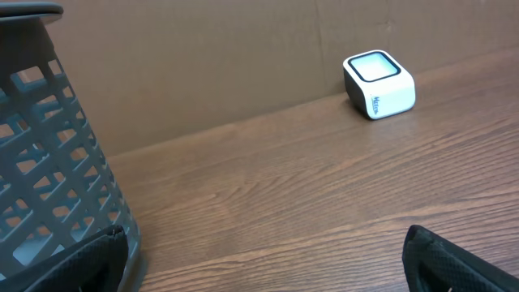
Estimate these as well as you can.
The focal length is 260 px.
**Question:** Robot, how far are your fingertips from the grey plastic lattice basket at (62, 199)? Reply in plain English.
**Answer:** approx 18.7 centimeters

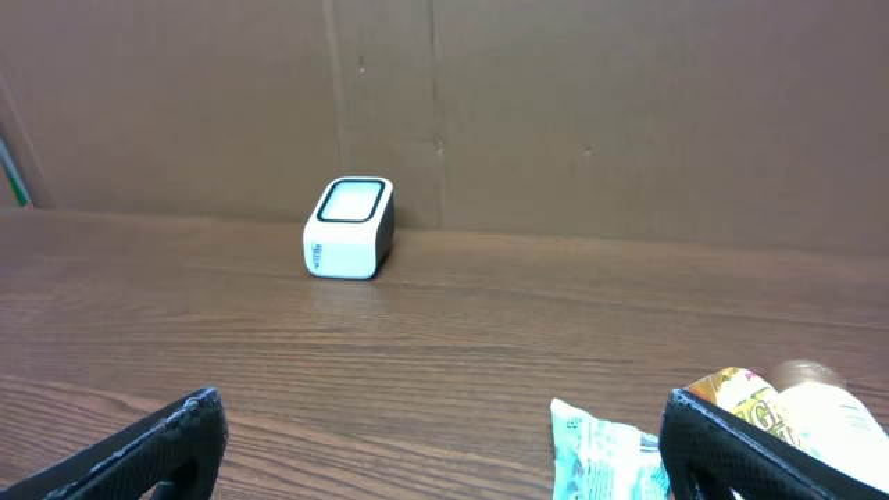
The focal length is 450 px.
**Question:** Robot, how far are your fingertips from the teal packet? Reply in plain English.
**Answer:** approx 21.2 centimeters

